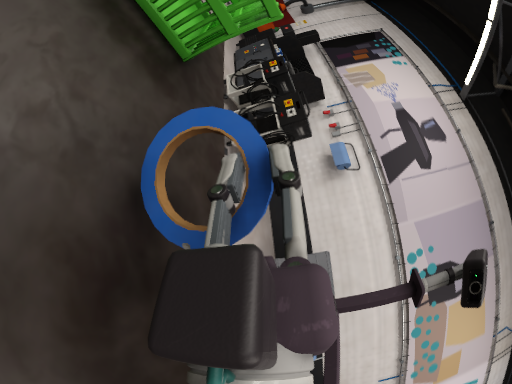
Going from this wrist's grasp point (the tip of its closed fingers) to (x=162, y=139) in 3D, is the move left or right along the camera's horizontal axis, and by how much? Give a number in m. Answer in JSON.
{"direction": "left", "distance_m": 0.077}

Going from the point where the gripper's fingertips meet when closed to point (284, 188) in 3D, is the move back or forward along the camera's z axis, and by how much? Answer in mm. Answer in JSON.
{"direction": "back", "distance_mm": 28}

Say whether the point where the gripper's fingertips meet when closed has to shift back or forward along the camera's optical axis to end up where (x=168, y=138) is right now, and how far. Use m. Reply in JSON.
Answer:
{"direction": "forward", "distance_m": 0.022}

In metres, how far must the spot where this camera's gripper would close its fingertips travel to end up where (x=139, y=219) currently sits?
0.119

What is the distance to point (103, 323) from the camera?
0.324 feet

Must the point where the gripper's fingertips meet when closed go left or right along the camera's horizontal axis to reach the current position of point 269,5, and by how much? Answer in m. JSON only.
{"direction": "right", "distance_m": 0.019}

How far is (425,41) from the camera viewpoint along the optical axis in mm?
2852

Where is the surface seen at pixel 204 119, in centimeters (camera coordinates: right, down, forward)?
(-3.9, -5.5, 14.6)

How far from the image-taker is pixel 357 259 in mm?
2578

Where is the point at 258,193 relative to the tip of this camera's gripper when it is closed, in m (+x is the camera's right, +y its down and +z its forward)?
(0.002, 0.014, 0.008)

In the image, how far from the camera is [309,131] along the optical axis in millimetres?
2294

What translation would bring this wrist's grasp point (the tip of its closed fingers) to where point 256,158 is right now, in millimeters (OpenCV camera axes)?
(0, -10, 9)

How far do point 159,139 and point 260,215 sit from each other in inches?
4.08

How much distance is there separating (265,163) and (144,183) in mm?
103

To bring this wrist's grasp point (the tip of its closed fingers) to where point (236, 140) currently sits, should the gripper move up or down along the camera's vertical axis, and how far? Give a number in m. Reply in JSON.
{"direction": "up", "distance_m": 0.023}

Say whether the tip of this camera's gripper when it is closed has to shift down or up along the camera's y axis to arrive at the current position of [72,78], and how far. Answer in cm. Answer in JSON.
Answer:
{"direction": "up", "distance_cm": 8.5}

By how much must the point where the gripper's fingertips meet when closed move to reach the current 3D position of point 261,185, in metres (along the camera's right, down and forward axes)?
(0.004, 0.009, 0.008)

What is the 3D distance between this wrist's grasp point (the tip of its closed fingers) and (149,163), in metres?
0.094

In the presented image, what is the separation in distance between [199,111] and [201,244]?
10.2cm

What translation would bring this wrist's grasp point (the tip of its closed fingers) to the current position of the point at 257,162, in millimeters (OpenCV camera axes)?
(1, -7, 9)
